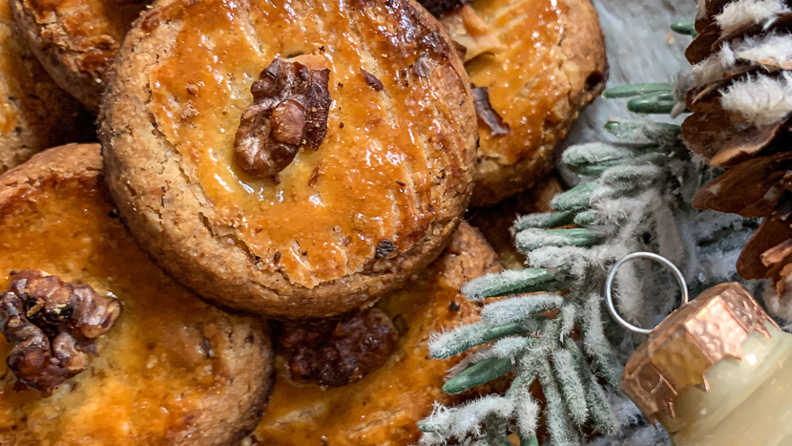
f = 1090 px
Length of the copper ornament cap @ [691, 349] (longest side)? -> 23 millimeters
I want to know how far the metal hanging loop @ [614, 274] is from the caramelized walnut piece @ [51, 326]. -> 98 millimeters
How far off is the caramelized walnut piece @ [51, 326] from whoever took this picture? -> 189 millimeters
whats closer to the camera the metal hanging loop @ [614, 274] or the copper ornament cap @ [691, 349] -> The copper ornament cap
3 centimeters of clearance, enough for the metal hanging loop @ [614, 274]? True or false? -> True
